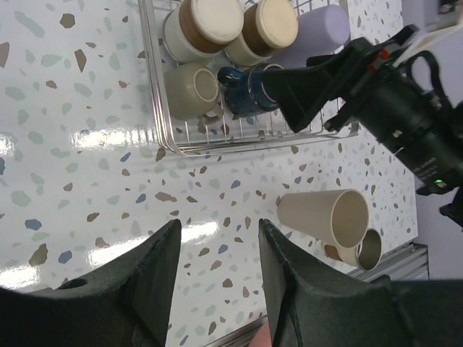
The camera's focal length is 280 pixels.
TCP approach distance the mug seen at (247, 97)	239 mm
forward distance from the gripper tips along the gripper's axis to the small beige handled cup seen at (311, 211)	158 mm
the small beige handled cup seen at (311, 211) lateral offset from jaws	Right by 121 mm
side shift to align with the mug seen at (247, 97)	Right by 24 mm
